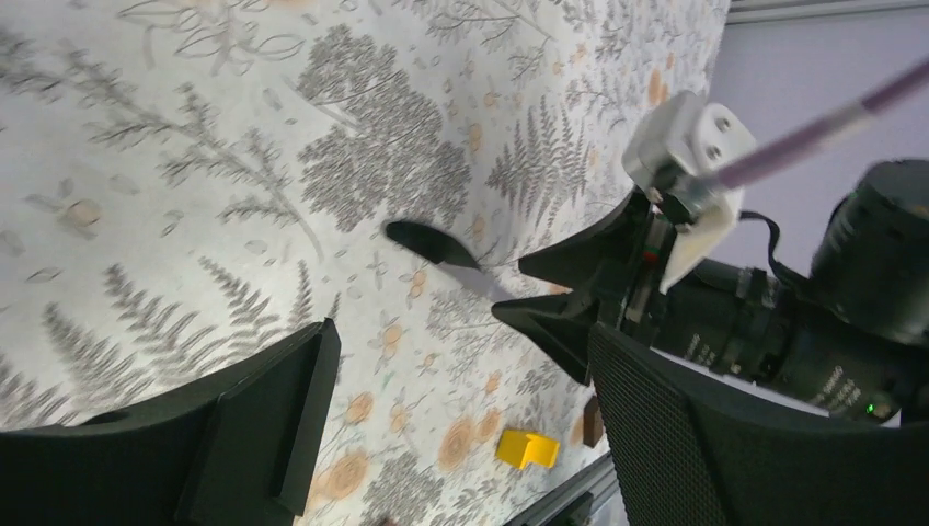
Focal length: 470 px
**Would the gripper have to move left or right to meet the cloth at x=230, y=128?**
left

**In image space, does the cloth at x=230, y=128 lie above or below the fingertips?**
above

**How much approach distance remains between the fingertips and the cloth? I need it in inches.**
2.8 inches

